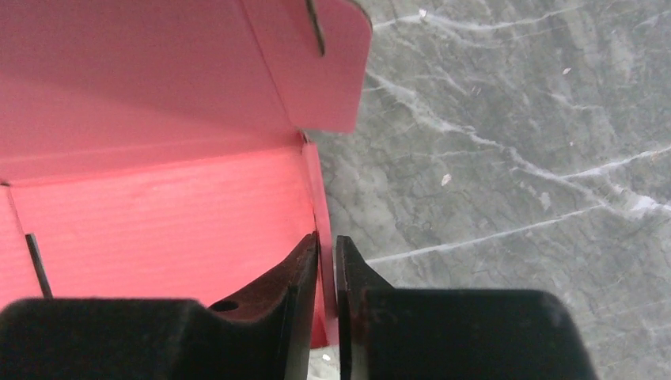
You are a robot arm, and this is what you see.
- fingertip distance (the cardboard @ (x=208, y=173)): 2.4 inches
